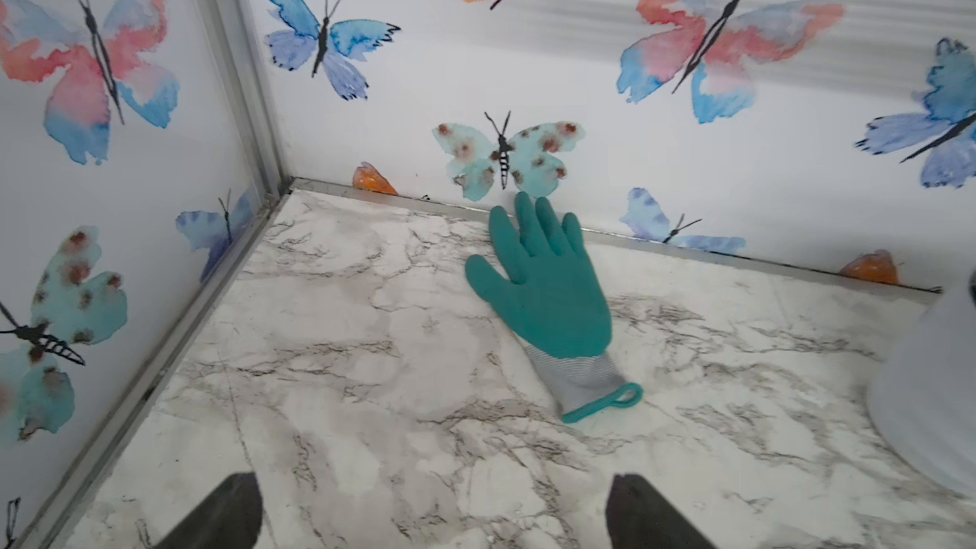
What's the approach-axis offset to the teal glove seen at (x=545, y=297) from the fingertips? 25.7 cm
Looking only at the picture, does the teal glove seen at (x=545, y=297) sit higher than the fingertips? yes
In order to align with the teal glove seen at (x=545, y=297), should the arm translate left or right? right
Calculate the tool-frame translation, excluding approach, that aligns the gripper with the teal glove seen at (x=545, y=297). 10.2 cm to the right, 11.8 cm down
